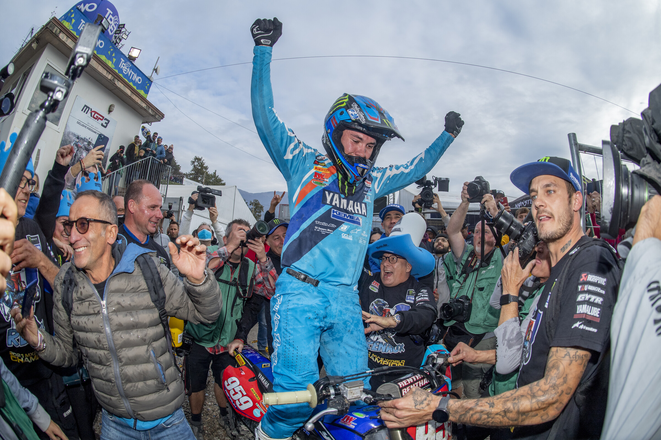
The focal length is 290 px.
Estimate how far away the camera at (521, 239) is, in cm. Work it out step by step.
Edge pixels: (499, 206), (533, 258)
Physical size ≈ 25.3 cm
Size in pixels = √((533 − 499)² + (258 − 206)²) = 62 px
Distance from the camera = focal length × physical size / size in pixels = 290 × 25.3 / 62 = 118.3 cm
